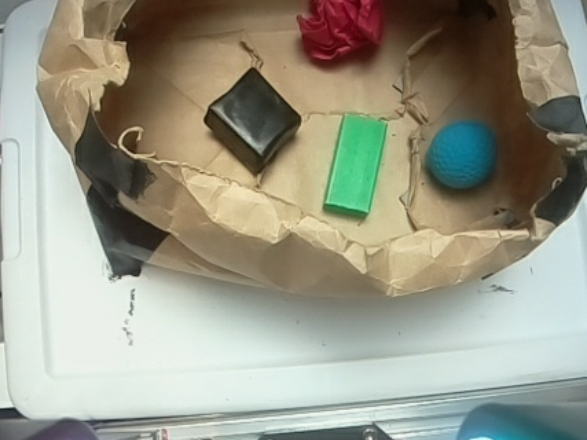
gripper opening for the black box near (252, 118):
4.7 centimetres
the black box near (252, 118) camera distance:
28.5 centimetres
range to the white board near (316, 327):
29.5 centimetres
